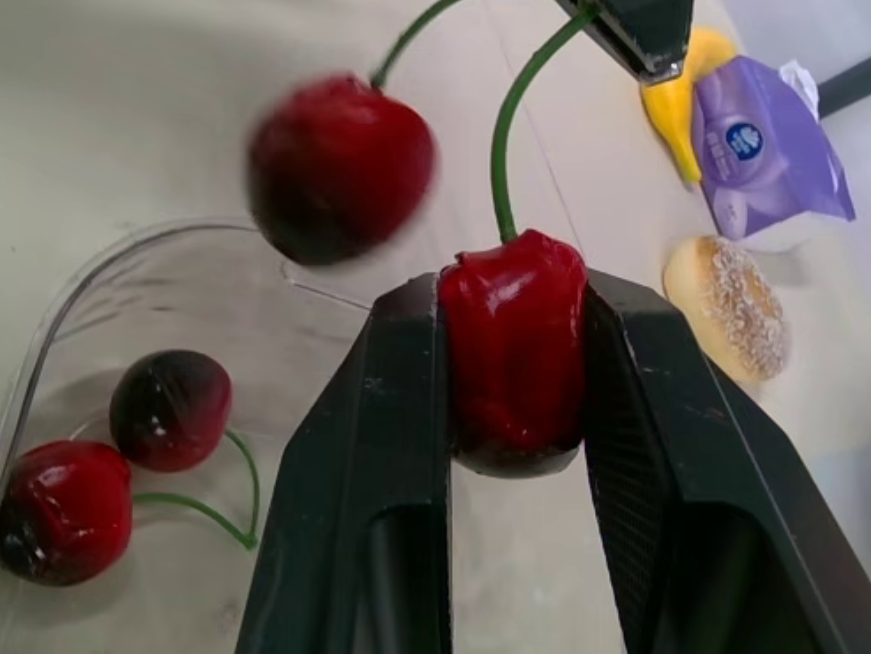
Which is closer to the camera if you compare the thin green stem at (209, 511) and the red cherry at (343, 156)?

red cherry

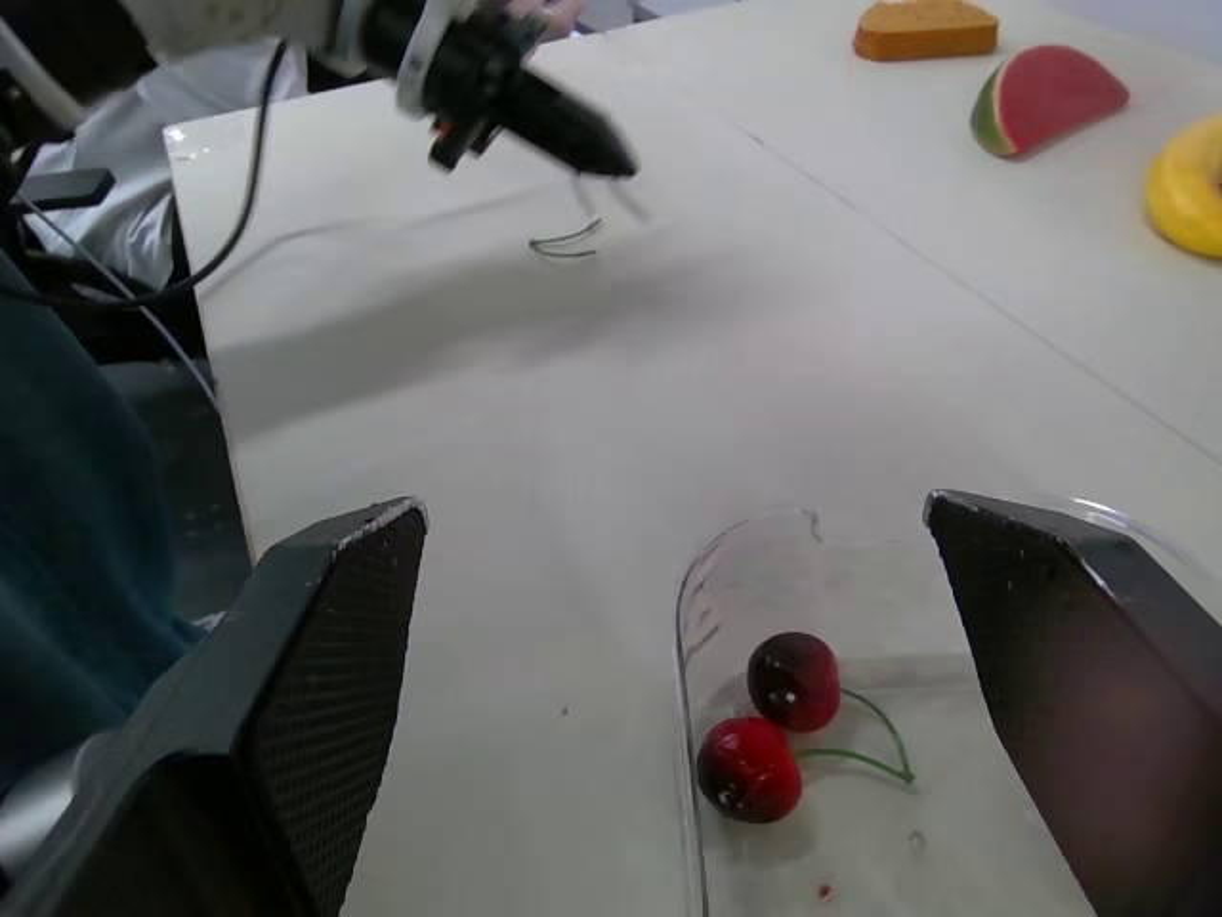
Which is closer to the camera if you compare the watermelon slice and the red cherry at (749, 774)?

red cherry

